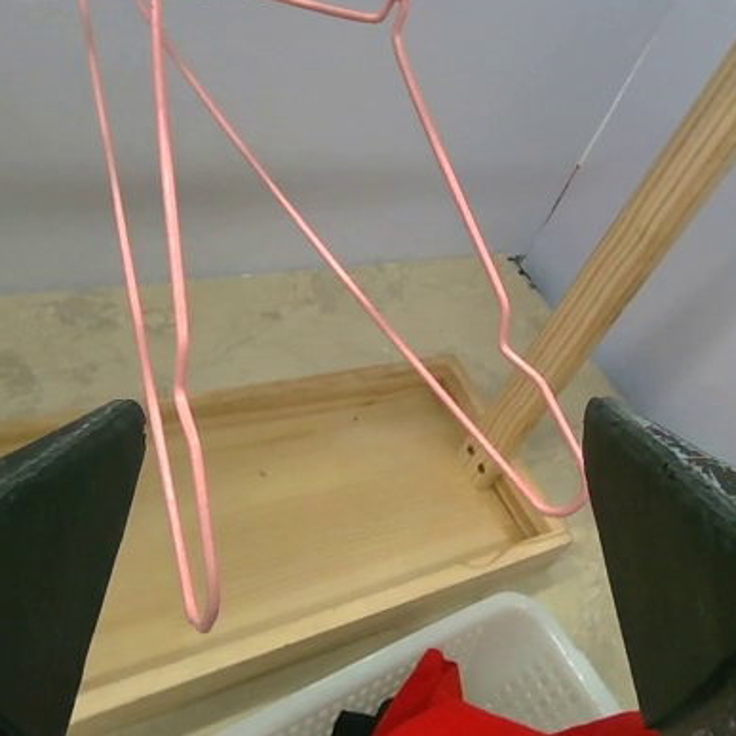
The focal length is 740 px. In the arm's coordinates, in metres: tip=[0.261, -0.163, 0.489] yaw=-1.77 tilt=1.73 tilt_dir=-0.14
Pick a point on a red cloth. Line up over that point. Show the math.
Red cloth: at (428, 710)
Going straight down, the gripper lands: below the picture
Gap right in the picture: about 0.156 m
Gap up in the picture: about 0.099 m
Picture right, in the arm's axes = (cos(yaw), sin(yaw)) = (cos(-1.77), sin(-1.77)) = (-0.198, -0.980)
Picture up, in the arm's axes = (-sin(yaw), cos(yaw)) = (0.980, -0.198)
Move = gap right * picture right + gap up * picture up = 0.156 * (-0.198, -0.980) + 0.099 * (0.980, -0.198) = (0.066, -0.172) m
New position = tip + move = (0.261, -0.163) + (0.066, -0.172) = (0.327, -0.335) m
Distance to move = sqrt(0.066^2 + (-0.172)^2) = 0.184 m
Lined up before moving (within 0.02 m)? 0.184 >= 0.02, so no
